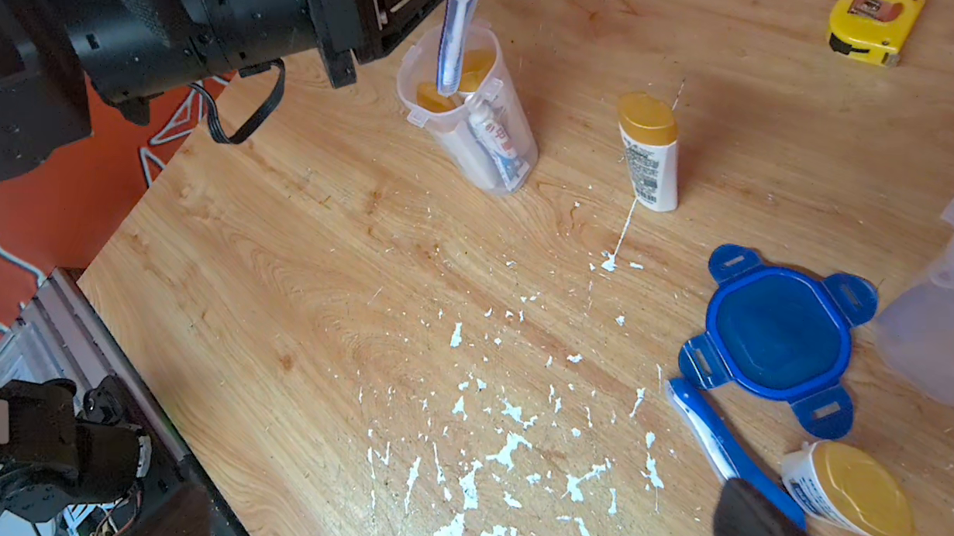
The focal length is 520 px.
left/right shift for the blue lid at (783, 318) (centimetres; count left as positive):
-22
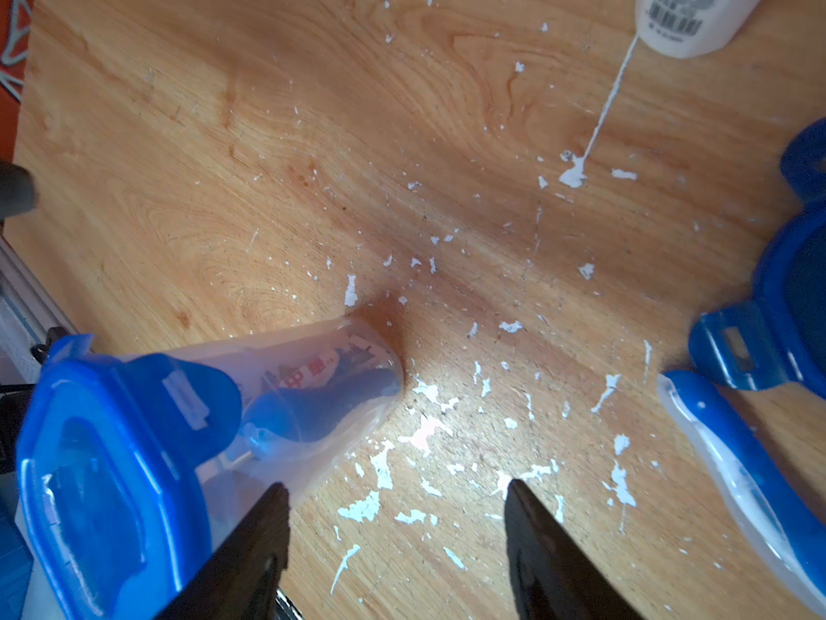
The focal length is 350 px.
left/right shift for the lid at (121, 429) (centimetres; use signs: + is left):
+7
